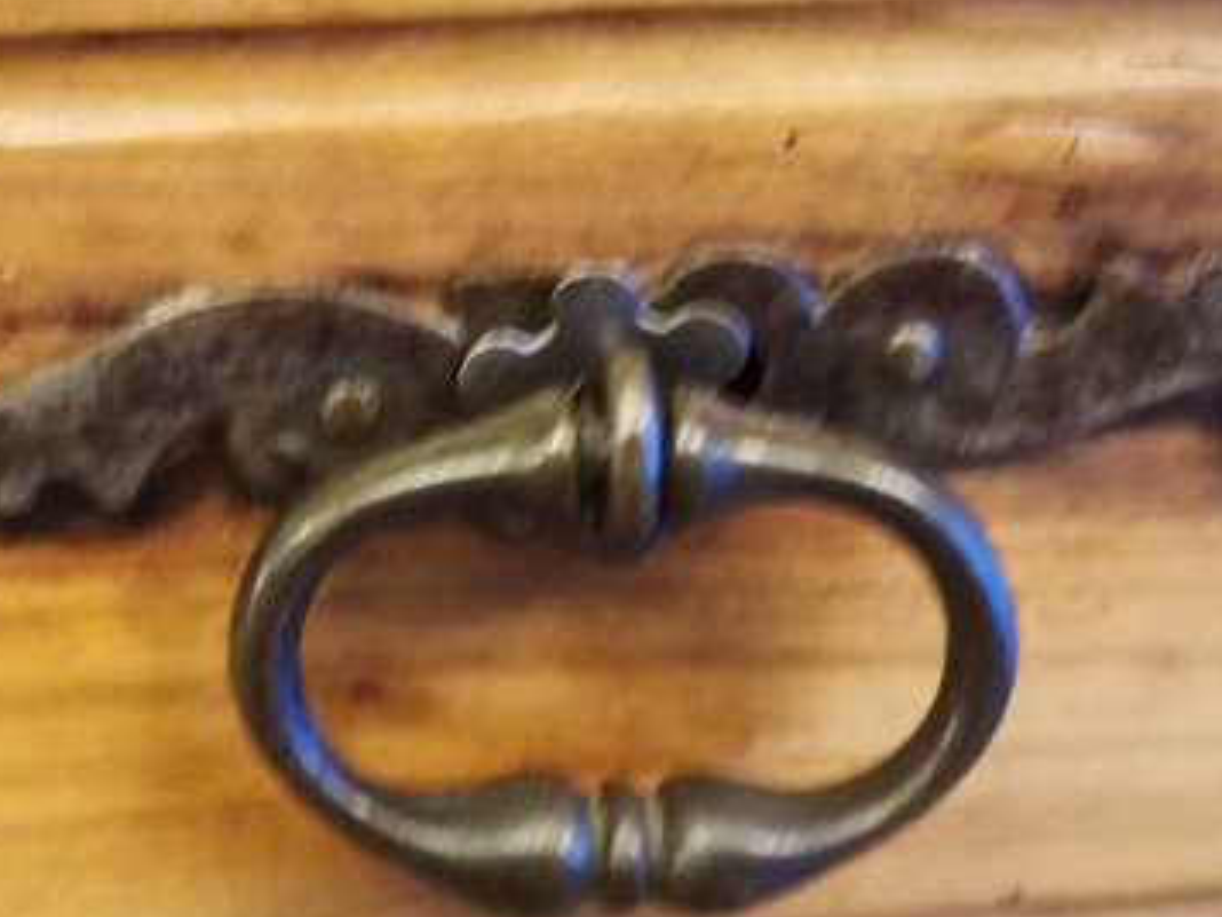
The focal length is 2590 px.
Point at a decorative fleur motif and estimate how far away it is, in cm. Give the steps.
Pixel: (598, 334)
Opposite edges: (465, 358), (746, 321)
Span in pixels = √((746 − 465)² + (358 − 321)²) = 283 px
Real span ≈ 2.6 cm
Depth = focal length × real span ÷ span in pixels = 2590 × 2.6 ÷ 283 = 23.8 cm
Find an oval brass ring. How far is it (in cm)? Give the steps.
Pixel: (623, 510)
Opposite edges: (231, 647), (1014, 647)
Span in pixels = 1014 − 231 = 783 px
Real span ≈ 7.0 cm
Depth = focal length × real span ÷ span in pixels = 2590 × 7.0 ÷ 783 = 23.2 cm
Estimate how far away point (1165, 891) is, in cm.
27.5
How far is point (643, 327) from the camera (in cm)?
23.3
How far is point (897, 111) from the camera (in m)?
0.231
